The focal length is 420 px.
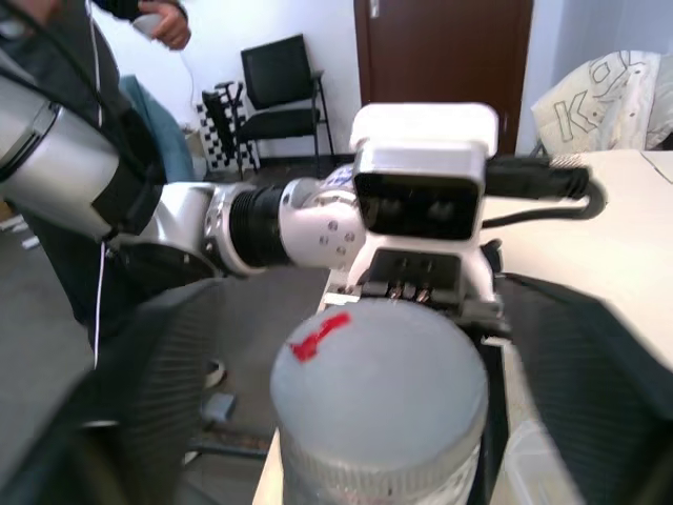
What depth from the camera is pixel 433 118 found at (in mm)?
141

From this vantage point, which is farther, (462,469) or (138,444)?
(462,469)

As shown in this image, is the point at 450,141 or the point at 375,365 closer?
the point at 375,365

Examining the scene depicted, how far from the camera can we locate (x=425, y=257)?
0.163 metres

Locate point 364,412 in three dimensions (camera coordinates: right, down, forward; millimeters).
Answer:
(6, 30, 76)

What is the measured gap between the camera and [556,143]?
136.5cm

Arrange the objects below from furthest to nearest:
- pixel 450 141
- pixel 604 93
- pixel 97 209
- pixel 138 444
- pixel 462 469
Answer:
pixel 604 93 > pixel 97 209 > pixel 450 141 > pixel 462 469 > pixel 138 444

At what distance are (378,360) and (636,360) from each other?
44 millimetres

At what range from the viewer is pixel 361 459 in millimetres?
70

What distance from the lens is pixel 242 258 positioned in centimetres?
28.9

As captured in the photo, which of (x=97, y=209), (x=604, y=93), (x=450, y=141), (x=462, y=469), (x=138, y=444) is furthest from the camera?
(x=604, y=93)

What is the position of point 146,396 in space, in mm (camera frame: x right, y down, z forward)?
(-28, 22, 63)

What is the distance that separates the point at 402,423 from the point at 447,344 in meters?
0.022

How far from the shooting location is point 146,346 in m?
0.068

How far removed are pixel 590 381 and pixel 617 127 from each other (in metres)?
1.331

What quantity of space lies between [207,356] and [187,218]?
0.706ft

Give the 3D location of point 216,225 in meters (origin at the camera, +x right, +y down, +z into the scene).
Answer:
(-0.078, -0.017, 0.282)

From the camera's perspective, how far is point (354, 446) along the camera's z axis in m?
0.072

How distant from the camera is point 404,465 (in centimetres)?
7.1

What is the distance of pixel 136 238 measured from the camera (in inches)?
10.79

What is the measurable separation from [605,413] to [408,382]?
0.107 ft

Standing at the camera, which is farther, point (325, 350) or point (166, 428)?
point (325, 350)
